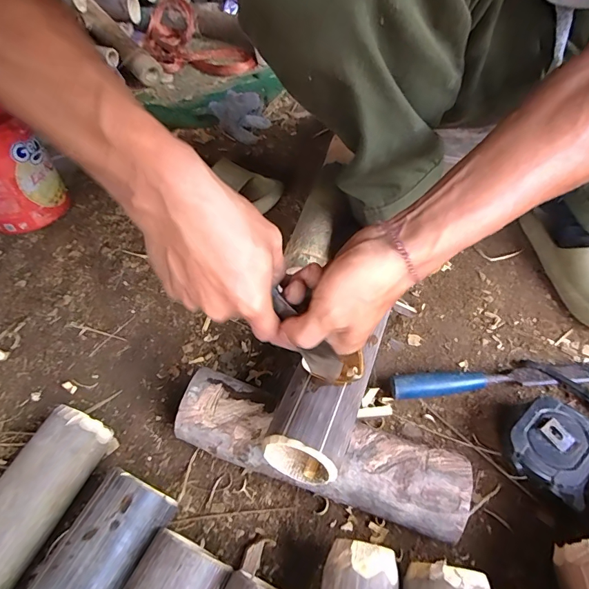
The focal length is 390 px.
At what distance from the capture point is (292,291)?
0.282 meters

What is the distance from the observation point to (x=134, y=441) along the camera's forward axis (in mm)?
415

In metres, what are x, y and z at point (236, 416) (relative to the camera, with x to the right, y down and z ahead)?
(-0.055, 0.116, 0.369)

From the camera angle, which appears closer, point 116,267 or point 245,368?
point 245,368

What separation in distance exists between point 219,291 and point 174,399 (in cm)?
25.0

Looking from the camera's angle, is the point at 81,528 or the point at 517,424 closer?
the point at 81,528

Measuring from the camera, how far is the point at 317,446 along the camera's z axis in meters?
0.291

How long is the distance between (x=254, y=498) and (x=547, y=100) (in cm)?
39.9

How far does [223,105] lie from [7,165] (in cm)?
42.0

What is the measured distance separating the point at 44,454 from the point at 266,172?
524 millimetres

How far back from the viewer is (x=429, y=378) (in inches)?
16.58

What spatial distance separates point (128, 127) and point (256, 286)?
0.116m

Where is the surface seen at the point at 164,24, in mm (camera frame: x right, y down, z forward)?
(-398, -827, 1234)

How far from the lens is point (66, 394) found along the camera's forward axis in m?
0.453

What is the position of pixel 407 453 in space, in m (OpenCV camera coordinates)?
(0.101, 0.143, 0.346)

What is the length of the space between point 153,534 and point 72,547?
0.058 metres

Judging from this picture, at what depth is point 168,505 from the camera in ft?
1.070

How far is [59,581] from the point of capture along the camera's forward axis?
0.923ft

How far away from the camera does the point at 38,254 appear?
0.621 m

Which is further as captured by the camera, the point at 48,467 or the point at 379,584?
the point at 48,467

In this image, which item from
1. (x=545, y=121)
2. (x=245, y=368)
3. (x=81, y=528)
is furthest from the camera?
(x=245, y=368)

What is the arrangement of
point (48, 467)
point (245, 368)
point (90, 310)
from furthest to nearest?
point (90, 310), point (245, 368), point (48, 467)

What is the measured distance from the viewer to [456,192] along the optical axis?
255 millimetres
